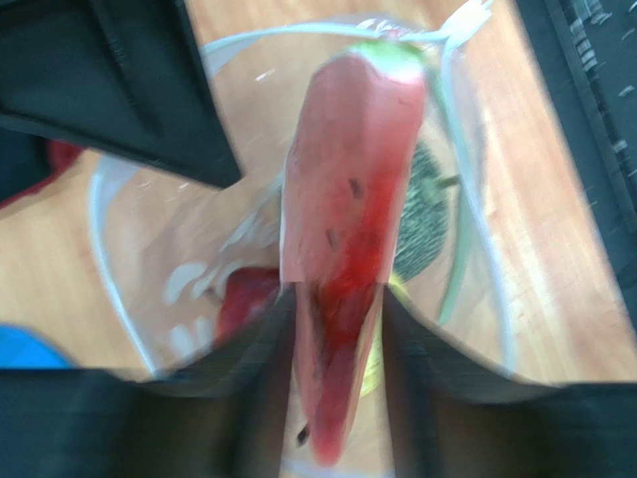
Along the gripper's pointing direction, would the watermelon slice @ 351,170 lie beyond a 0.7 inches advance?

no

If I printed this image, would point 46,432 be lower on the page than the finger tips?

yes

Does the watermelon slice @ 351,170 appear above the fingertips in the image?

yes

